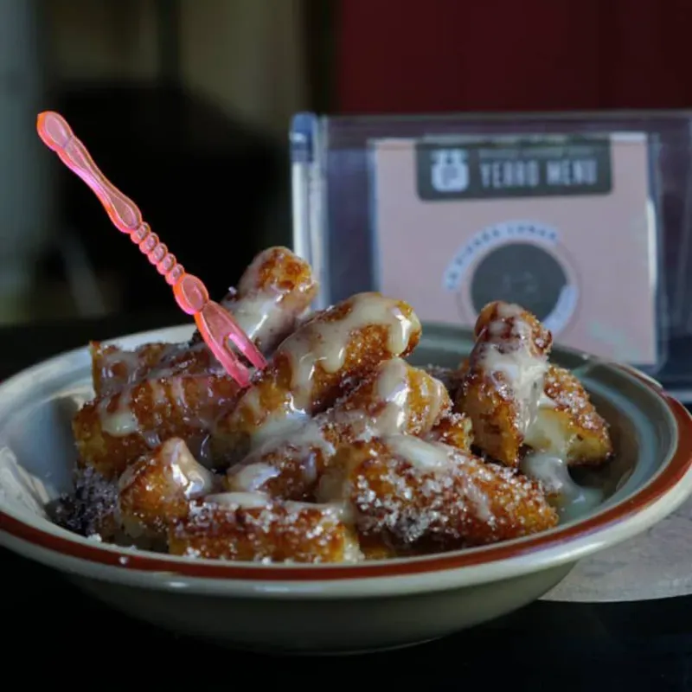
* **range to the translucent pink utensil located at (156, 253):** 15.7 inches
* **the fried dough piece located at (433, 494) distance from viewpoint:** 14.4 inches
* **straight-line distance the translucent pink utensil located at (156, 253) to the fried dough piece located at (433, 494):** 3.8 inches
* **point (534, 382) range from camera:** 16.5 inches
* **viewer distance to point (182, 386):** 16.0 inches
